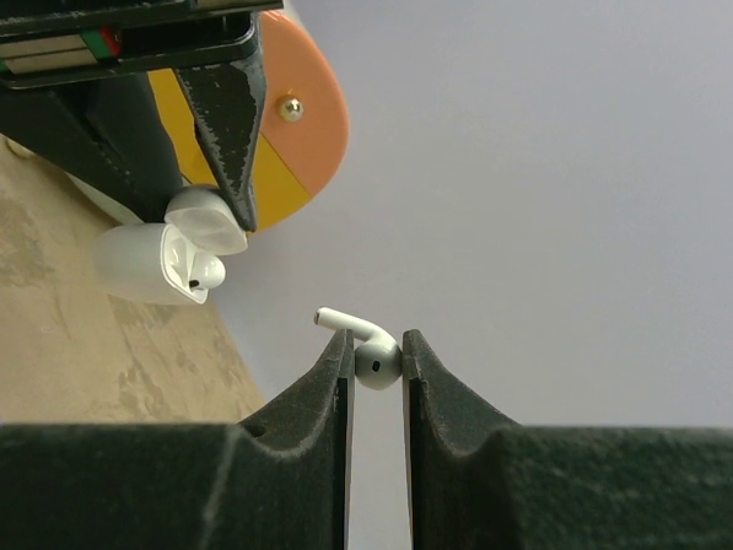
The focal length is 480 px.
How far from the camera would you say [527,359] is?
57.8 centimetres

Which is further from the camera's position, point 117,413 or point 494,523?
point 117,413

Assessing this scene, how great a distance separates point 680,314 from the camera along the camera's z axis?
1.816 ft

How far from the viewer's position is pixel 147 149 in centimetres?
15.8

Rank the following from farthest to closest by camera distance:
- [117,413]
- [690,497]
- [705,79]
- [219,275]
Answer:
1. [705,79]
2. [117,413]
3. [219,275]
4. [690,497]

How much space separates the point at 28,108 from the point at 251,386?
491 mm

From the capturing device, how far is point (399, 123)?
583mm

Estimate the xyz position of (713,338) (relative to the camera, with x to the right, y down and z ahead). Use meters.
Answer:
(0.412, 0.075, 0.550)

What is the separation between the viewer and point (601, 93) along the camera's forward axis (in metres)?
0.55

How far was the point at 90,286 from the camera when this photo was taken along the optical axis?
1.311 ft

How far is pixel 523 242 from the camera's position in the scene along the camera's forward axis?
572 millimetres

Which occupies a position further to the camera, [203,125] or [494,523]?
[203,125]

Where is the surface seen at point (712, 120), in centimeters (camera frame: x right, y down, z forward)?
(39.7, -17.7, 53.8)

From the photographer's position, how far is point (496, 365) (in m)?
0.58

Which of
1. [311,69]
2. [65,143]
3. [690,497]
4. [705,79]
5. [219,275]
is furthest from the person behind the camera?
[705,79]

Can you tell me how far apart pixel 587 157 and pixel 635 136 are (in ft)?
0.19

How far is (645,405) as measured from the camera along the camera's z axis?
564 millimetres

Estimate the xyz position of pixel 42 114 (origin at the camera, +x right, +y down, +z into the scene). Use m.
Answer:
(-0.080, -0.040, 0.122)

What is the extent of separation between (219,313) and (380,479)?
0.29 metres

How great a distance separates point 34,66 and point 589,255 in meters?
0.57

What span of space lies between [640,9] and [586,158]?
178mm

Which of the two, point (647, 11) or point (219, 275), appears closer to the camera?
point (219, 275)

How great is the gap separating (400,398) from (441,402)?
1.737 ft
